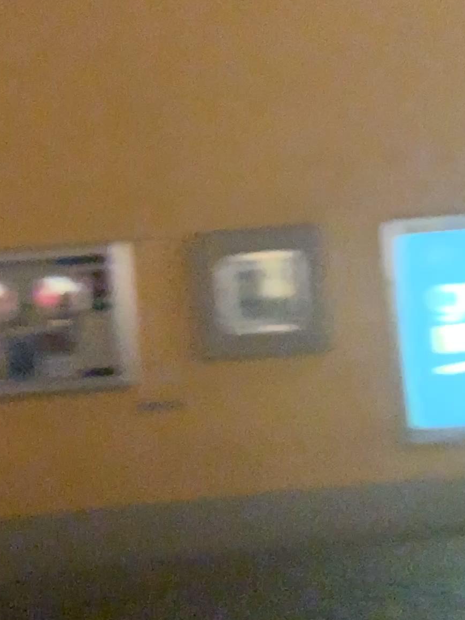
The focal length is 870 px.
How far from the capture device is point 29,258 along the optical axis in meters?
4.71

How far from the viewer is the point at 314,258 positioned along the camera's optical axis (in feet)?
16.0

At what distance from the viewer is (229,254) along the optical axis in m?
4.83

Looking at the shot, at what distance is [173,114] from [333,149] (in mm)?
927

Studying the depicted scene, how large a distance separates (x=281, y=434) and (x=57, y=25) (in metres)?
2.60

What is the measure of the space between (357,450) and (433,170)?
1647 millimetres

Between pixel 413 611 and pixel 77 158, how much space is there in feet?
9.32

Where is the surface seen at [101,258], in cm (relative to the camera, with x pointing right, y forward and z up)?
(-72, 475, 28)

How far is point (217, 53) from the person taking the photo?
4.81m

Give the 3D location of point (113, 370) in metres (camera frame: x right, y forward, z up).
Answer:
(-0.65, 4.76, -0.33)

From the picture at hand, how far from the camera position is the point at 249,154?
4.84 metres

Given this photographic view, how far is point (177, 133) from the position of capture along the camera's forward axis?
479cm

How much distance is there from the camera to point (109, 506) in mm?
4845

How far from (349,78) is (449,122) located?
2.05 ft

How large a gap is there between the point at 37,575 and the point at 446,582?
2.09m

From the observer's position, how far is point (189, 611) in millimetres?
4089

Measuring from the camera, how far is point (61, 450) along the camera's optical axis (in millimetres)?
4789

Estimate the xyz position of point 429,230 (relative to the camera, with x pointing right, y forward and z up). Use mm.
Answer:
(1118, 4955, 453)
